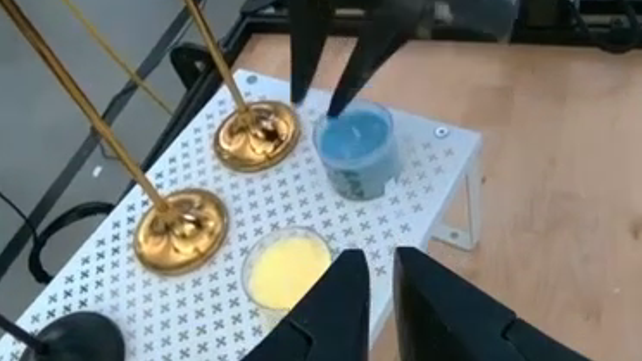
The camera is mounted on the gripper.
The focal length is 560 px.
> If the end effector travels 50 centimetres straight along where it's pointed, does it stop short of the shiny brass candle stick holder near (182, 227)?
no
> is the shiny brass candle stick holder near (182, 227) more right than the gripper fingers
no
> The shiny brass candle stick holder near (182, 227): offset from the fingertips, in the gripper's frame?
10.4 centimetres to the left; 10.6 centimetres down; 23.7 centimetres forward
